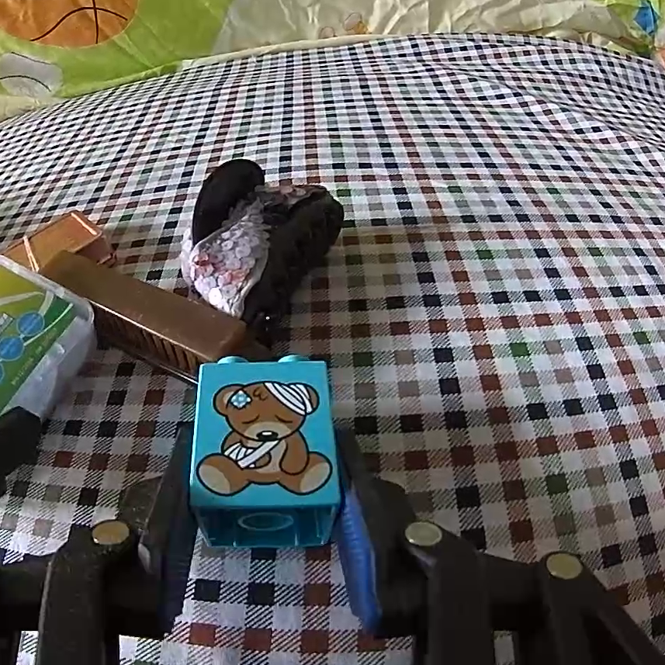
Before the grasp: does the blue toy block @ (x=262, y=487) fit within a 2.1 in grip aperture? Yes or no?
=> yes
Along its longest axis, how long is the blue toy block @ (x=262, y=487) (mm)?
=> 44 mm
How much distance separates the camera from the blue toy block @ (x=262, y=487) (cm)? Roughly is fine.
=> 9 cm
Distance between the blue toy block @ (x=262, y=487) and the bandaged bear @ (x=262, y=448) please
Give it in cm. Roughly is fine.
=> 1 cm
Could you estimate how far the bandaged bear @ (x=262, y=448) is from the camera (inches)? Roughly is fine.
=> 4 in
